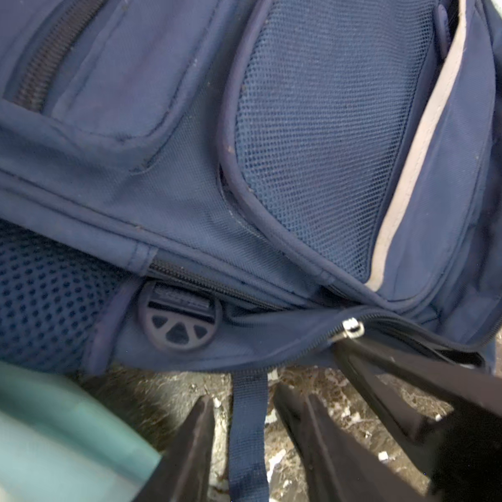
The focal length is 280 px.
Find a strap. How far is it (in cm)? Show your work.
Location: (248, 483)
Endpoints: (229, 437), (264, 437)
Apparent span = 264 − 229 = 35 px
True span ≈ 2.2 cm
Depth = focal length × true span ÷ apparent span = 280 × 2.2 ÷ 35 = 17.6 cm
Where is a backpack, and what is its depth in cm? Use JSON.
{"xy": [246, 180], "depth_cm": 10.1}
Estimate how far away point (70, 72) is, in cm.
8.6
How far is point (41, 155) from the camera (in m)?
0.087
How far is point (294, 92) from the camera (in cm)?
11.7
